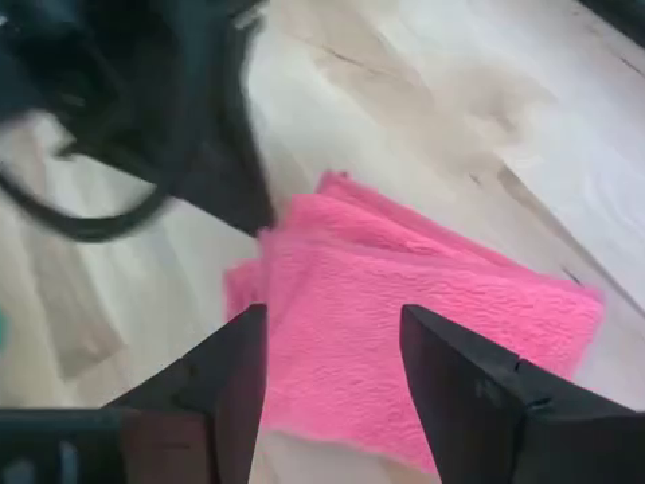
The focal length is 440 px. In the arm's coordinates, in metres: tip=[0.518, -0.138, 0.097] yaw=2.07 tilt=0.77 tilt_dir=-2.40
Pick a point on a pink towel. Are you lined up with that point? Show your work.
Pink towel: pixel (359, 260)
Spot straight below the gripper: (360, 357)
Error right in the picture ≈ 0.002 m
Error up in the picture ≈ 0.040 m
Picture right, in the arm's axes = (cos(yaw), sin(yaw)) = (cos(2.07), sin(2.07)) = (-0.479, 0.878)
Picture up, in the arm's axes = (-sin(yaw), cos(yaw)) = (-0.878, -0.479)
Move = error right * picture right + error up * picture up = 0.002 * (-0.479, 0.878) + 0.040 * (-0.878, -0.479) = (-0.036, -0.017) m
Goal = tip + move = (0.518, -0.138) + (-0.036, -0.017) = (0.482, -0.155) m
Distance to move = sqrt((-0.036)^2 + (-0.017)^2) = 0.040 m
Lined up (within 0.02 m)? 0.040 >= 0.02, so no
